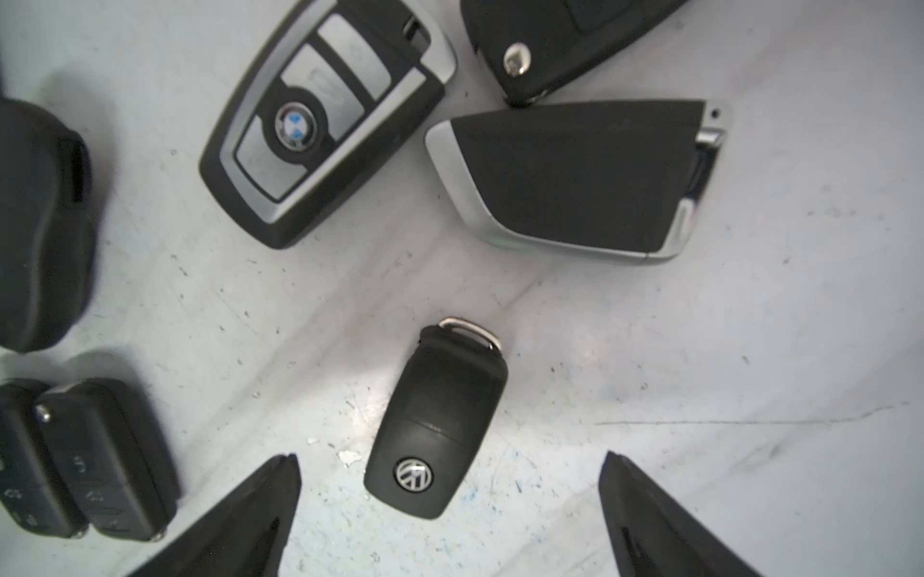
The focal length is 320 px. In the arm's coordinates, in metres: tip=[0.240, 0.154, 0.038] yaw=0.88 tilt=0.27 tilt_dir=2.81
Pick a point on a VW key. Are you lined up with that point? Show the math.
VW key: at (440, 424)
Where the gripper would land: (454, 448)
Offset right in the picture ~ -0.005 m
Offset up in the picture ~ 0.008 m
Picture right, in the arm's axes = (cos(yaw), sin(yaw)) = (cos(0.88), sin(0.88)) = (0.637, 0.771)
Picture up, in the arm's axes = (-sin(yaw), cos(yaw)) = (-0.771, 0.637)
Move = offset right * picture right + offset up * picture up = -0.005 * (0.637, 0.771) + 0.008 * (-0.771, 0.637) = (-0.009, 0.001) m
New position = tip + move = (0.240, 0.154) + (-0.009, 0.001) = (0.231, 0.155) m
Length of the move = sqrt((-0.009)**2 + 0.001**2) = 0.009 m
Lined up (within 0.02 m)? 0.009 < 0.02, so yes
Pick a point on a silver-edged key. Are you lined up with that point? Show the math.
Silver-edged key: at (575, 180)
Where the gripper would land: (454, 448)
Offset right in the picture ~ 0.032 m
Offset up in the picture ~ 0.078 m
Picture right, in the arm's axes = (cos(yaw), sin(yaw)) = (cos(0.88), sin(0.88)) = (0.637, 0.771)
Picture up, in the arm's axes = (-sin(yaw), cos(yaw)) = (-0.771, 0.637)
Move = offset right * picture right + offset up * picture up = 0.032 * (0.637, 0.771) + 0.078 * (-0.771, 0.637) = (-0.040, 0.074) m
New position = tip + move = (0.240, 0.154) + (-0.040, 0.074) = (0.200, 0.228) m
Length of the move = sqrt((-0.040)**2 + 0.074**2) = 0.084 m
Lined up (within 0.02 m)? 0.084 >= 0.02, so no
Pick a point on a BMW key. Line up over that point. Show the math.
BMW key: at (325, 125)
Where the gripper would land: (454, 448)
Offset right in the picture ~ -0.035 m
Offset up in the picture ~ 0.091 m
Picture right, in the arm's axes = (cos(yaw), sin(yaw)) = (cos(0.88), sin(0.88)) = (0.637, 0.771)
Picture up, in the arm's axes = (-sin(yaw), cos(yaw)) = (-0.771, 0.637)
Move = offset right * picture right + offset up * picture up = -0.035 * (0.637, 0.771) + 0.091 * (-0.771, 0.637) = (-0.092, 0.031) m
New position = tip + move = (0.240, 0.154) + (-0.092, 0.031) = (0.148, 0.185) m
Length of the move = sqrt((-0.092)**2 + 0.031**2) = 0.097 m
Lined up to begin with (within 0.02 m)? 0.097 >= 0.02, so no
